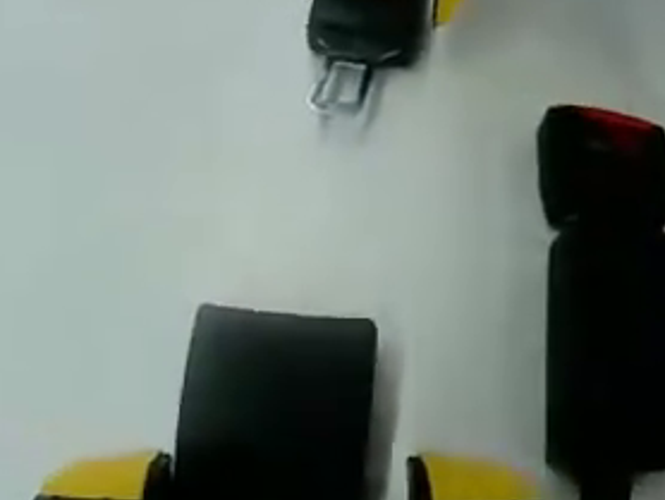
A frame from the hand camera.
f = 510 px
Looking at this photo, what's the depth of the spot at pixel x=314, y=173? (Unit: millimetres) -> approx. 181 millimetres
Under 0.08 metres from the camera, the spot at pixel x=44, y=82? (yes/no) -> no
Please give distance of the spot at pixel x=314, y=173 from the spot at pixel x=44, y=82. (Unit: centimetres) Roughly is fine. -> approx. 15 centimetres
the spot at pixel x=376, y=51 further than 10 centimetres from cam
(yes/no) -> yes
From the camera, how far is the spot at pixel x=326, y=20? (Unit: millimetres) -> approx. 198 millimetres
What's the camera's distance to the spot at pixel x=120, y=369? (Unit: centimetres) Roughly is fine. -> approx. 15 centimetres
